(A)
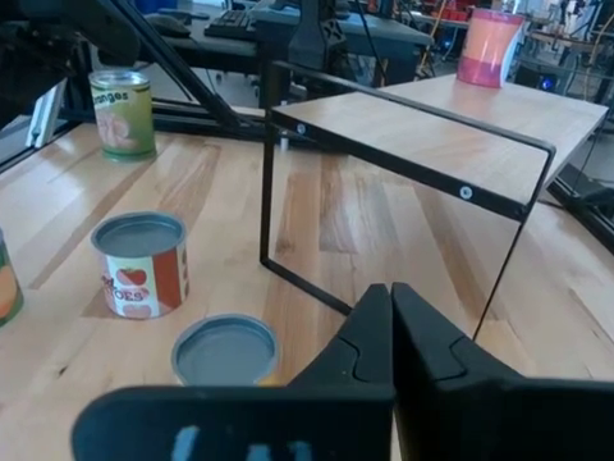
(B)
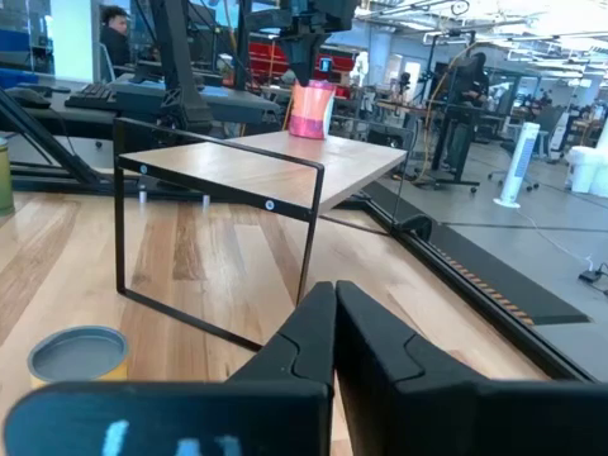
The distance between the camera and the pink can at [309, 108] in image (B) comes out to 0.622 metres.
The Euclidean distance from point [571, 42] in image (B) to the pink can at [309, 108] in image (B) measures 4.430 metres.
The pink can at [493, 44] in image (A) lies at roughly 0.485 metres from the camera.
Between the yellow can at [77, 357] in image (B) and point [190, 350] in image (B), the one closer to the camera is the yellow can at [77, 357] in image (B).
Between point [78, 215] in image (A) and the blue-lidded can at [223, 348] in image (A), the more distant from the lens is point [78, 215] in image (A).
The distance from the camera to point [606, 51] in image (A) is 3.302 metres.
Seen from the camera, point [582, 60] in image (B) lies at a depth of 3.971 metres.
